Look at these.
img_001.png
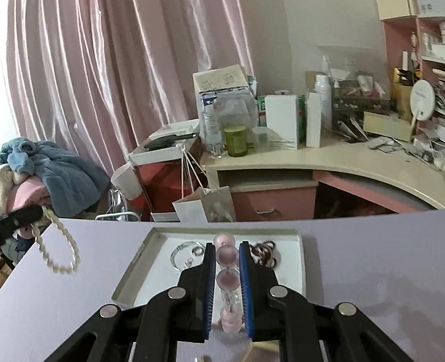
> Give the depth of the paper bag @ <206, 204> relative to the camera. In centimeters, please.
71.6 cm
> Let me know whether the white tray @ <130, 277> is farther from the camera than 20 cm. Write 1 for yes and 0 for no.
1
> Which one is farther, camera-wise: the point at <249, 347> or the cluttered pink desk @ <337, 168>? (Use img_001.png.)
the cluttered pink desk @ <337, 168>
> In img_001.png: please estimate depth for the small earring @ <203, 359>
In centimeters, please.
21.9 cm
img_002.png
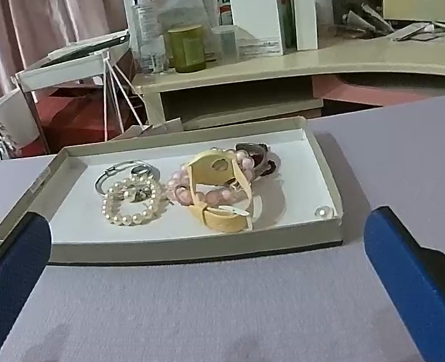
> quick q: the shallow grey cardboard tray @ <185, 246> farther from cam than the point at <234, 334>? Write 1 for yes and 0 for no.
1
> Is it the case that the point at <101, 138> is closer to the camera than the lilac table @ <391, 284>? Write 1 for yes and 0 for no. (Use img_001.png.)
0
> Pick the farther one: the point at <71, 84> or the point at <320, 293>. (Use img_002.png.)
the point at <71, 84>
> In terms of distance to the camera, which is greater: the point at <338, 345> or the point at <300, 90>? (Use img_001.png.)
the point at <300, 90>
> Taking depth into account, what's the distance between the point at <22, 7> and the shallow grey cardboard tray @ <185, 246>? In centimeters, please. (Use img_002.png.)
102.6 cm
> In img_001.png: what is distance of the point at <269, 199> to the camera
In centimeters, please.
78.7 cm
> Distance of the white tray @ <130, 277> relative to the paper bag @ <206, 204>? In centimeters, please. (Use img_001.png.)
39.7 cm
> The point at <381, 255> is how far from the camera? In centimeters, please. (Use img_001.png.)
30.2 cm
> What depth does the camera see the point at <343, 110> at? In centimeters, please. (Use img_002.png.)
81.4 cm
